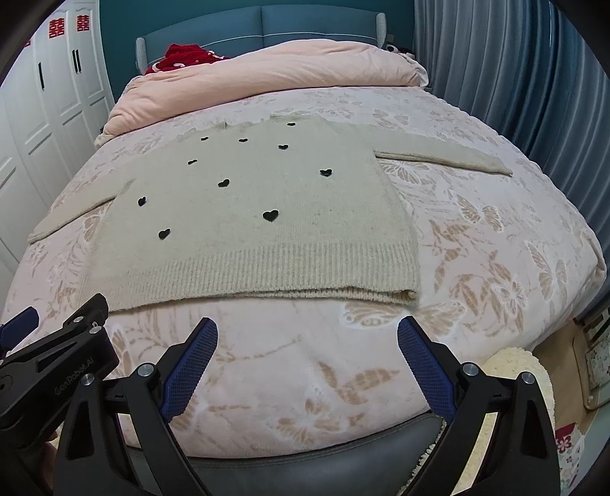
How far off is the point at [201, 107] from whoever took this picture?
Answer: Somewhere near 760 millimetres.
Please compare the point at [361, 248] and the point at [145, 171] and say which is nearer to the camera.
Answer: The closer one is the point at [361, 248].
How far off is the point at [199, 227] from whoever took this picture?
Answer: I'd estimate 291 millimetres.
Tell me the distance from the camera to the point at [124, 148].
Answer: 573 millimetres or so.
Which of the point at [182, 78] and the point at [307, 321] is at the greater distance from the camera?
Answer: Farther: the point at [182, 78]
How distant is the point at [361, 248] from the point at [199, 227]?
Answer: They're about 208 millimetres apart.
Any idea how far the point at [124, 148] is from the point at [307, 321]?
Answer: Roughly 841 millimetres.
